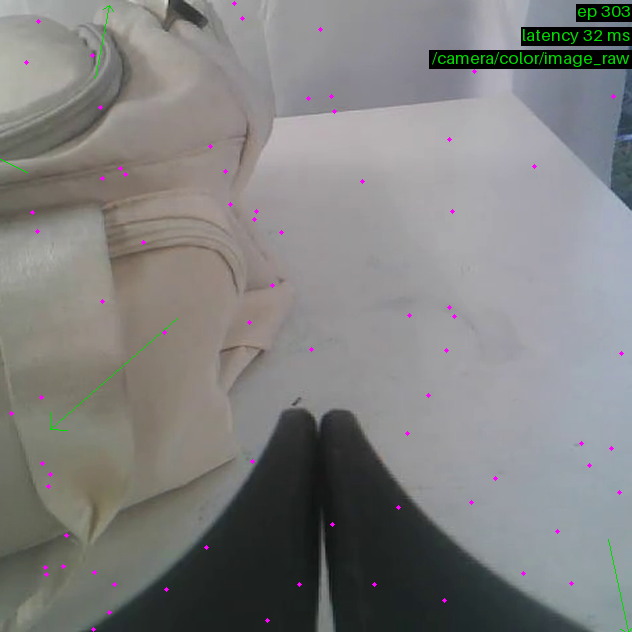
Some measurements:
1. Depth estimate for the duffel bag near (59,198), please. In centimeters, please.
Roughly 24.6 cm
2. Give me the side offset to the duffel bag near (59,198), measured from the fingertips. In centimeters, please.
9.3 cm left
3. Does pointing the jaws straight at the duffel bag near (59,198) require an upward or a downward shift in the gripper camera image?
Up
